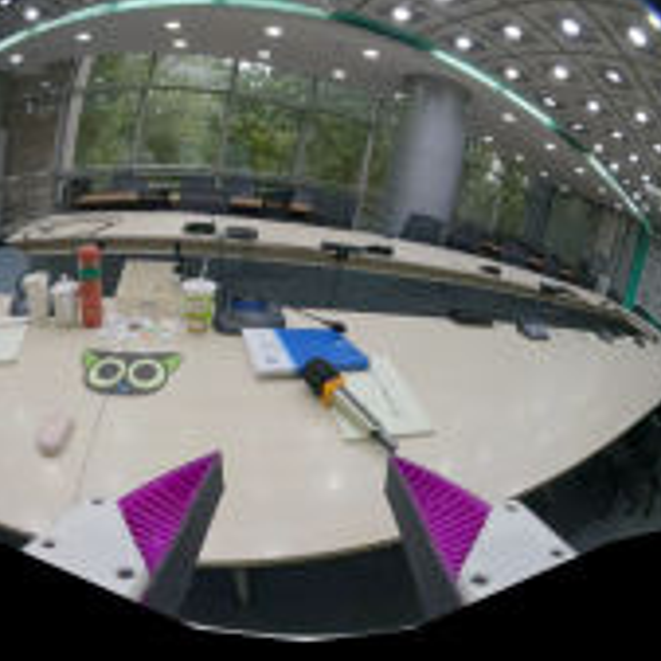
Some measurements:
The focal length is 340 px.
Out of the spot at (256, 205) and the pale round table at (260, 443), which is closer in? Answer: The pale round table at (260, 443)
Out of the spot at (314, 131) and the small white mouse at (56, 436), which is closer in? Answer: The small white mouse at (56, 436)
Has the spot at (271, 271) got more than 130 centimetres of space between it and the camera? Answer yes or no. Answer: Yes
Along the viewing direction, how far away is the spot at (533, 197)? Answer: Around 779.6 centimetres
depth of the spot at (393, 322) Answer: Around 124.3 centimetres
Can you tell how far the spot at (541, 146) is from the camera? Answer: Around 496.9 centimetres
